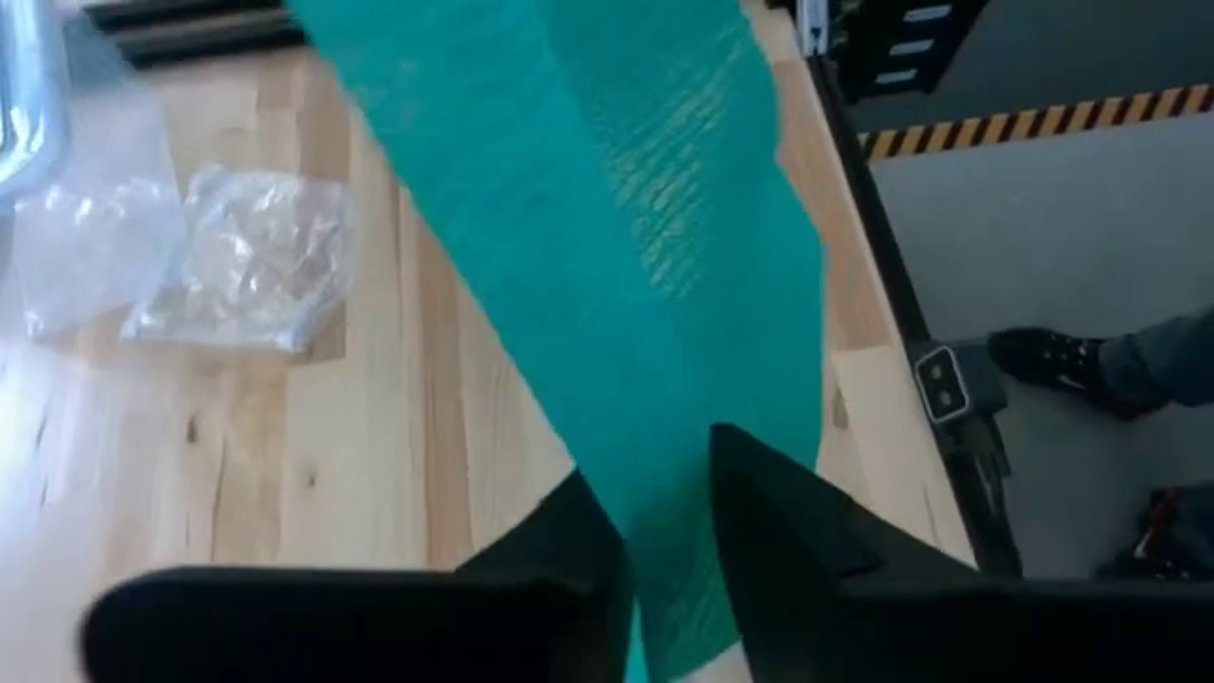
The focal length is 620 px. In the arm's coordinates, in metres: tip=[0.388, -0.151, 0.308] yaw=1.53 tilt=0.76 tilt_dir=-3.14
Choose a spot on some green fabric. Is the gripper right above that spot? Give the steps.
Green fabric: at (626, 82)
Going straight down, the gripper lands at: (667, 453)
Gap right in the image: about -0.005 m
Gap up in the image: about 0.058 m
Image right, in the arm's axes = (cos(yaw), sin(yaw)) = (cos(1.53), sin(1.53)) = (0.041, 0.999)
Image up, in the arm's axes = (-sin(yaw), cos(yaw)) = (-0.999, 0.041)
Move = gap right * image right + gap up * image up = -0.005 * (0.041, 0.999) + 0.058 * (-0.999, 0.041) = (-0.058, -0.003) m
Goal = tip + move = (0.388, -0.151) + (-0.058, -0.003) = (0.330, -0.154) m
Length of the move = sqrt((-0.058)^2 + (-0.003)^2) = 0.058 m
Lined up (within 0.02 m)? 0.058 >= 0.02, so no
